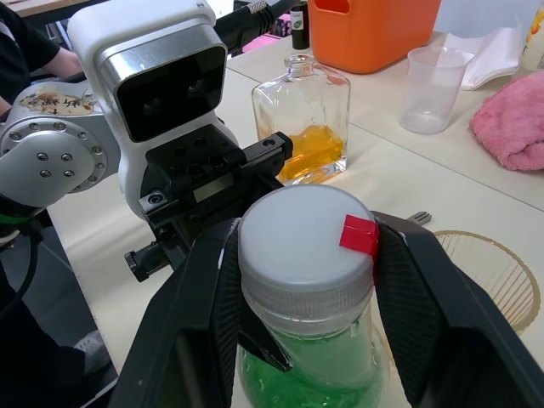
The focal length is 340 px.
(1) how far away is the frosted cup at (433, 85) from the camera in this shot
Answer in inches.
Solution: The frosted cup at (433, 85) sits about 16.1 in away.
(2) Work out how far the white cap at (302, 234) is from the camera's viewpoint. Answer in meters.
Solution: I'd say 0.084 m.
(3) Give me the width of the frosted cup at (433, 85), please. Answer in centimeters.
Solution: 6.1 cm wide.
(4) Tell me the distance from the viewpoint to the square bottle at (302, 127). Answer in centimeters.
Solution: That's 34.8 cm.
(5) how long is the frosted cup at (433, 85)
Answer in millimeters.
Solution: About 109 mm, I think.
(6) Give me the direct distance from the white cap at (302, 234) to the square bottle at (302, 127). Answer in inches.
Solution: It comes to 10.9 in.
